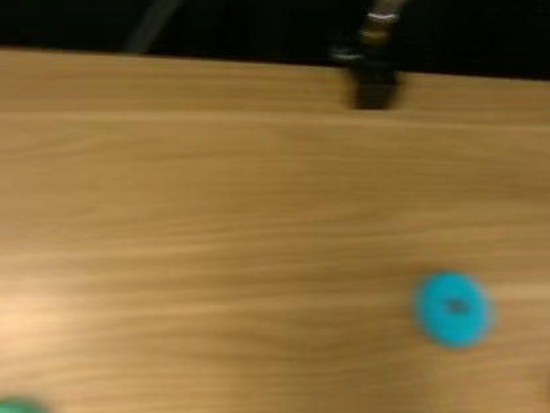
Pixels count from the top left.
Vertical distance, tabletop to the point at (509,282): 0.0 centimeters
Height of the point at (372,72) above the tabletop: 3.3 centimeters
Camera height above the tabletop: 39.3 centimeters
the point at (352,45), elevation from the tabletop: 2.8 centimeters
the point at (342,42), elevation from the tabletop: 2.4 centimeters
